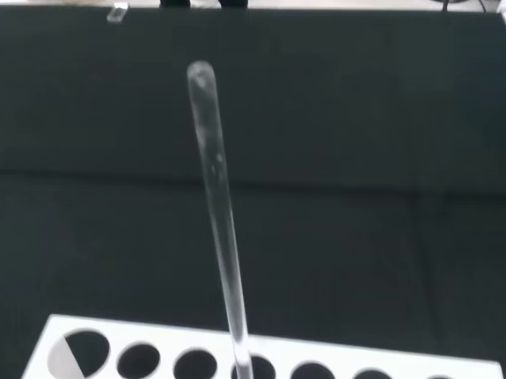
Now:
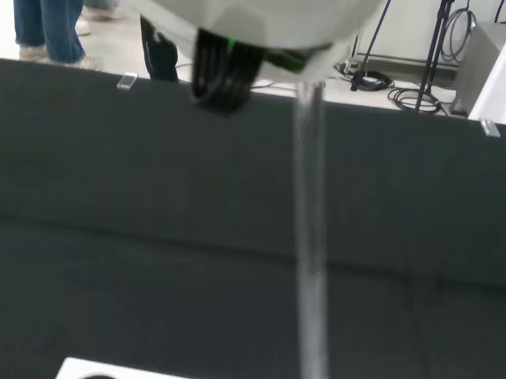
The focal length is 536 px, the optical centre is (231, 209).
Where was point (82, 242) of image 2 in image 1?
[80, 190]
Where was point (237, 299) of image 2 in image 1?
[236, 234]
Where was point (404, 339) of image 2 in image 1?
[408, 260]
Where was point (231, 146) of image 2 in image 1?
[228, 72]
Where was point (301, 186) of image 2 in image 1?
[302, 108]
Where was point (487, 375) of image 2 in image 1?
[495, 290]
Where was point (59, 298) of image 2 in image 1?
[61, 249]
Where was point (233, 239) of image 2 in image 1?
[232, 173]
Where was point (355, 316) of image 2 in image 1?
[358, 240]
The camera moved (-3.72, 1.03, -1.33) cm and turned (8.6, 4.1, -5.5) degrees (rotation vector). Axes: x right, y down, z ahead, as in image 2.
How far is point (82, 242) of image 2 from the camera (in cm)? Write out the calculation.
Match in image 1: (80, 190)
Lens distortion: small
With the camera's turn undone = (80, 190) rotated by (-8.6, -4.1, 5.5) degrees = (36, 254)
Disparity in x = 36 - 82 = -46 px
Pixels from centre = 36 - 231 = -195 px
Depth = (focal length × move right - pixels from centre × move ahead) / disparity = (536 × (-3.72) - (-195) × (-1.33)) / (-46) = (-1993.92 - 259.35) / (-46) = -2253.27 / (-46) = 49.0 cm
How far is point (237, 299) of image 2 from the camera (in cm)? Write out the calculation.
Match in image 1: (236, 234)
Lens distortion: small
With the camera's turn undone = (236, 234) rotated by (-8.6, -4.1, 5.5) degrees = (191, 314)
Disparity in x = 191 - 237 = -46 px
Pixels from centre = 191 - 231 = -40 px
Depth = (focal length × move right - pixels from centre × move ahead) / disparity = (536 × (-3.72) - (-40) × (-1.33)) / (-46) = (-1993.92 - 53.2) / (-46) = -2047.12 / (-46) = 44.5 cm
